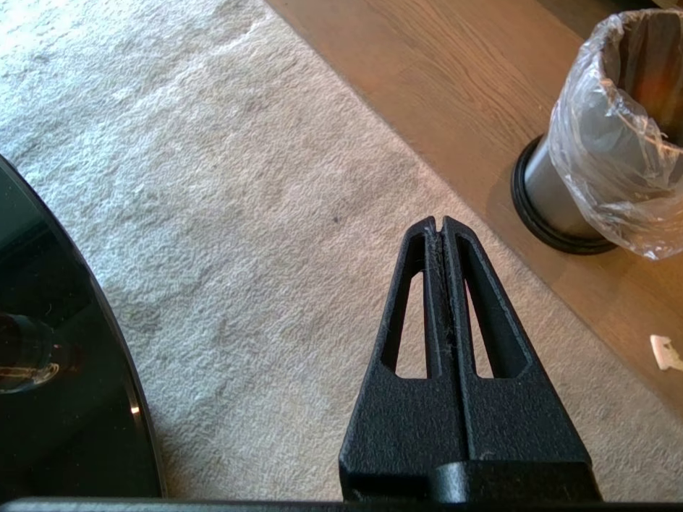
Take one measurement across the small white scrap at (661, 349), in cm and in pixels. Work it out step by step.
Real size ~ 6.1 cm
Endpoints: (653, 335), (674, 369)
Apparent size = sqrt((674 - 653)**2 + (369 - 335)**2) = 40 px
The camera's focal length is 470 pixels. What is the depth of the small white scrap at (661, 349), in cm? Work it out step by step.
Depth = focal length * real size / apparent size = 470 * 6.1 / 40 = 71.7 cm
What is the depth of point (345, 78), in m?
0.89
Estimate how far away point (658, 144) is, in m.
0.49
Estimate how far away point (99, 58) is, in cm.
88.0
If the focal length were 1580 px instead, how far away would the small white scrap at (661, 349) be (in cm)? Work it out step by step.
Depth = focal length * real size / apparent size = 1580 * 6.1 / 40 = 240.9 cm
